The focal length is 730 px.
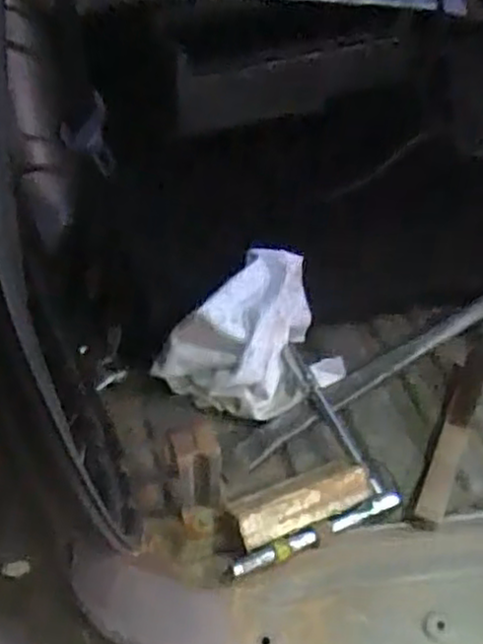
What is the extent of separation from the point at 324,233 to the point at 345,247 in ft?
0.111

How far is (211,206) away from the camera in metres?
0.906

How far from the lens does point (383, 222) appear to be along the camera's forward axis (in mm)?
940

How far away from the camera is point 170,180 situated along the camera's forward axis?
90.2 cm

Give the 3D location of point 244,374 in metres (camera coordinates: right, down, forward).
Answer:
(0.004, 0.059, 0.792)

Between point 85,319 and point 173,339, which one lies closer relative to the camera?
point 173,339

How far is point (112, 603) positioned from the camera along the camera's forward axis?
21.20 inches

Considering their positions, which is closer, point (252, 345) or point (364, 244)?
point (252, 345)

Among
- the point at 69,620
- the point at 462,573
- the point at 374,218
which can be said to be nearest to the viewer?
the point at 69,620

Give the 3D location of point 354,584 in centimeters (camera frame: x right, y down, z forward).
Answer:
(10.8, 25.0, 66.8)

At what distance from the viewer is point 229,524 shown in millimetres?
709

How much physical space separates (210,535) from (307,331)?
0.977 ft

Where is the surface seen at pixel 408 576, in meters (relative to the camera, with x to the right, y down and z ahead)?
(0.162, 0.246, 0.680)

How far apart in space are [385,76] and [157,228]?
0.354 metres

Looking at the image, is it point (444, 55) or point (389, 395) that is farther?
point (444, 55)

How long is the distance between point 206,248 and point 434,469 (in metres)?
0.384

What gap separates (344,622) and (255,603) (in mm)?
84

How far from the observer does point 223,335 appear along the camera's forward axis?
797 millimetres

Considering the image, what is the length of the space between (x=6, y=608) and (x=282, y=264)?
20.02 inches

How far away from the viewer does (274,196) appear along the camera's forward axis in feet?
2.974

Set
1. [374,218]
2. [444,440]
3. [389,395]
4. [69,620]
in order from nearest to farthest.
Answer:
[69,620] → [444,440] → [389,395] → [374,218]

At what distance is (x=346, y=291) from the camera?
0.952 meters

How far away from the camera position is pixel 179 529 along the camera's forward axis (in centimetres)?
70.2
